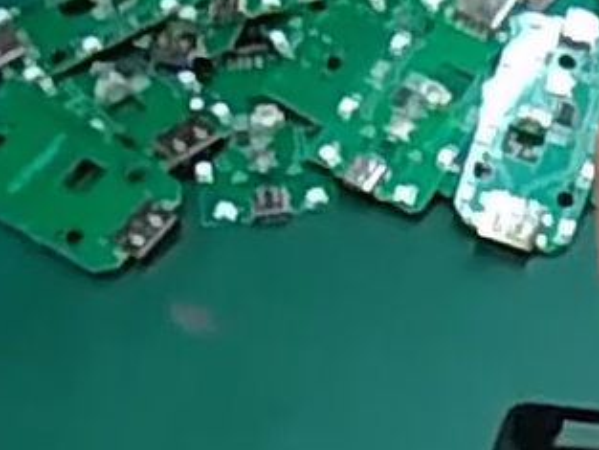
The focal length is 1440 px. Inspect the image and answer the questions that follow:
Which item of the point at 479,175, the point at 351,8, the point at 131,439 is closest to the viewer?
the point at 131,439

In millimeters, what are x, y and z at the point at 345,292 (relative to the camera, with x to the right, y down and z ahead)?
(10, 15, 325)

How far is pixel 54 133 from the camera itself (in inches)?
13.97

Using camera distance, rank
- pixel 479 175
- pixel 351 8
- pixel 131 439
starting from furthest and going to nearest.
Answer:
pixel 351 8 > pixel 479 175 > pixel 131 439

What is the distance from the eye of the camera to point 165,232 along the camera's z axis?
335 mm

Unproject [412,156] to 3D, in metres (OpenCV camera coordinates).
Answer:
(0.027, -0.016, 0.344)

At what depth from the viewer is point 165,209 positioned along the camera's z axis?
33.7cm

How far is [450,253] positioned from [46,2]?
131mm

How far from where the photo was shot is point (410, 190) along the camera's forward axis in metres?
0.340

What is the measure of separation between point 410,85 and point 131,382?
0.098 meters

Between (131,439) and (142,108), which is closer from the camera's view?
(131,439)

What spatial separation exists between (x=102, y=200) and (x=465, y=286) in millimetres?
86

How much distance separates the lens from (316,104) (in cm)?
35.6

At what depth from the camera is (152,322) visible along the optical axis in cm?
32.2

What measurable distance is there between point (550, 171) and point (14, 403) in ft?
0.424

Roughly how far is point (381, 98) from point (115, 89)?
0.068m

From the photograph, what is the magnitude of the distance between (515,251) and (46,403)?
107mm

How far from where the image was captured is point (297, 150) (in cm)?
35.3

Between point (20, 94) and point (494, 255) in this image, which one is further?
point (20, 94)

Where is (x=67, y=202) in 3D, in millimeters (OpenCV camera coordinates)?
(-53, -6, 343)

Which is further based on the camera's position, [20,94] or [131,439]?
[20,94]

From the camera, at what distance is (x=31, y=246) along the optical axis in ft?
1.107

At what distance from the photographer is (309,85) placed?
1.177 feet
